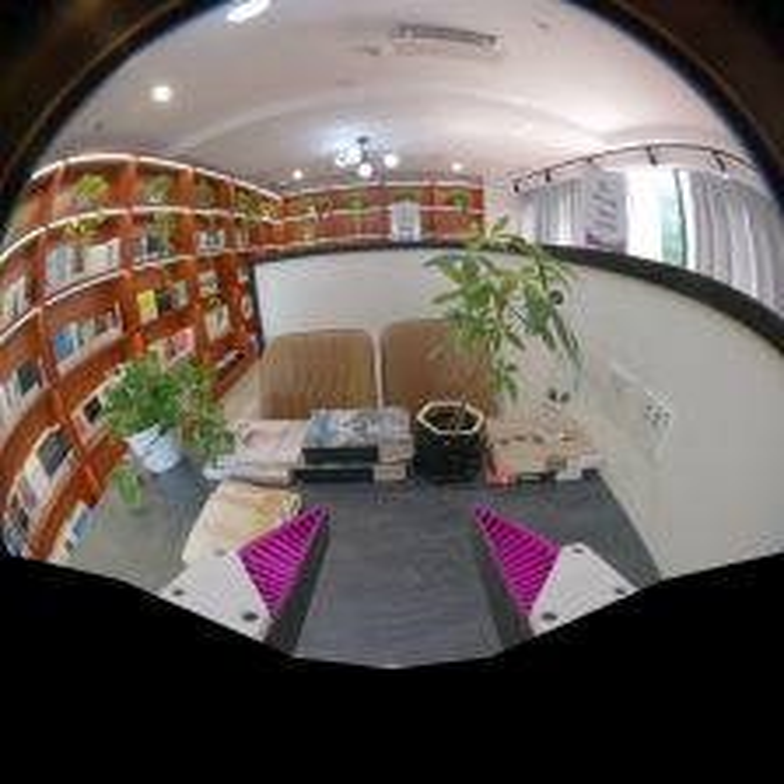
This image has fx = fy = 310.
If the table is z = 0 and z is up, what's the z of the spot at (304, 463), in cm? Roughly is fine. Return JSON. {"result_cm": 4}
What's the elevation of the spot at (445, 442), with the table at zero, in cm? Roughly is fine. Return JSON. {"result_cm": 10}
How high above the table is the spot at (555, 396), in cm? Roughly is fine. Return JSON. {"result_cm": 15}
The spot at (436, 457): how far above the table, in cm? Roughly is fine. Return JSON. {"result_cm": 6}
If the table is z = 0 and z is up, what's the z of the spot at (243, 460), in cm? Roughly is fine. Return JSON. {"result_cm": 5}
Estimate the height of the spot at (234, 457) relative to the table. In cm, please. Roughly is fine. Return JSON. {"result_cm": 5}
